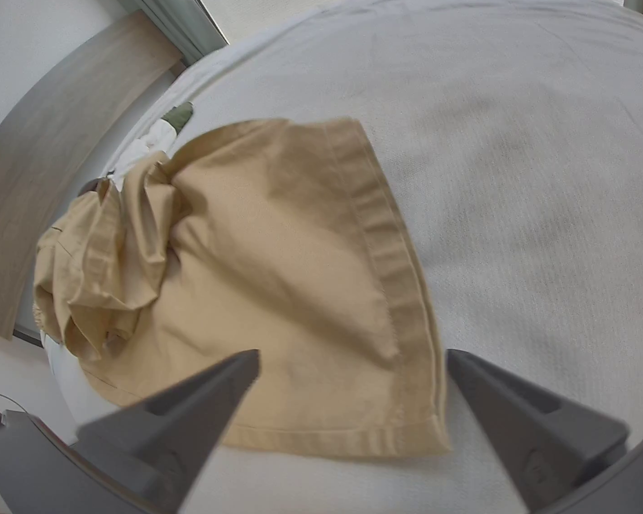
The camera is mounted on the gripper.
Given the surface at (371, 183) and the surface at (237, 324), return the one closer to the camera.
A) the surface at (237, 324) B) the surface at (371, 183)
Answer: B)
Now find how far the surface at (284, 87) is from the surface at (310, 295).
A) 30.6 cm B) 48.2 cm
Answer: A)
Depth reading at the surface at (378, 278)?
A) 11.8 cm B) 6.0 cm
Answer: A)
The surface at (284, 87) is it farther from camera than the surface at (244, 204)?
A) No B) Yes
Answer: B)
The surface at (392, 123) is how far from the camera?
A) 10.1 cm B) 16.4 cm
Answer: B)
